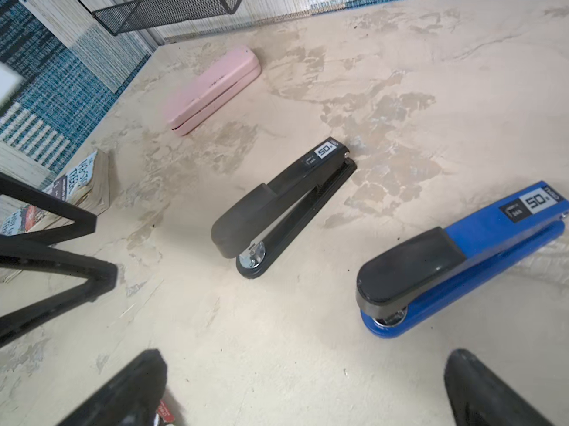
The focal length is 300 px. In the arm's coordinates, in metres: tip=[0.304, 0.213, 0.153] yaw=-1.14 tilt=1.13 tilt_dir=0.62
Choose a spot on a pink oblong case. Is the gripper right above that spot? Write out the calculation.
Pink oblong case: pixel (213, 90)
Going straight down, the gripper lands at: (376, 400)
Offset right in the picture ≈ -0.177 m
Offset up in the picture ≈ 0.366 m
Picture right, in the arm's axes = (cos(yaw), sin(yaw)) = (cos(-1.14), sin(-1.14)) = (0.418, -0.909)
Picture up, in the arm's axes = (-sin(yaw), cos(yaw)) = (0.909, 0.418)
Move = offset right × picture right + offset up × picture up = -0.177 × (0.418, -0.909) + 0.366 × (0.909, 0.418) = (0.259, 0.314) m
New position = tip + move = (0.304, 0.213) + (0.259, 0.314) = (0.563, 0.527) m
Length of the move = √(0.259² + 0.314²) = 0.407 m
Lined up (within 0.02 m)? 0.407 ≥ 0.02, so no
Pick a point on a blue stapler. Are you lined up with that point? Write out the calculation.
Blue stapler: pixel (461, 252)
Going straight down, the gripper lands at: (376, 400)
Offset right in the picture ≈ 0.070 m
Offset up in the picture ≈ 0.065 m
Picture right, in the arm's axes = (cos(yaw), sin(yaw)) = (cos(-1.14), sin(-1.14)) = (0.418, -0.909)
Picture up, in the arm's axes = (-sin(yaw), cos(yaw)) = (0.909, 0.418)
Move = offset right × picture right + offset up × picture up = 0.070 × (0.418, -0.909) + 0.065 × (0.909, 0.418) = (0.088, -0.036) m
New position = tip + move = (0.304, 0.213) + (0.088, -0.036) = (0.392, 0.177) m
Length of the move = √(0.088² + (-0.036)²) = 0.095 m
Lined up (within 0.02 m)? 0.095 ≥ 0.02, so no
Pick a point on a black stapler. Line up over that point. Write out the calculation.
Black stapler: pixel (284, 203)
Going straight down, the gripper lands at: (376, 400)
Offset right in the picture ≈ -0.051 m
Offset up in the picture ≈ 0.137 m
Picture right, in the arm's axes = (cos(yaw), sin(yaw)) = (cos(-1.14), sin(-1.14)) = (0.418, -0.909)
Picture up, in the arm's axes = (-sin(yaw), cos(yaw)) = (0.909, 0.418)
Move = offset right × picture right + offset up × picture up = -0.051 × (0.418, -0.909) + 0.137 × (0.909, 0.418) = (0.103, 0.104) m
New position = tip + move = (0.304, 0.213) + (0.103, 0.104) = (0.407, 0.317) m
Length of the move = √(0.103² + 0.104²) = 0.146 m
Already lined up (within 0.02 m)? 0.146 ≥ 0.02, so no
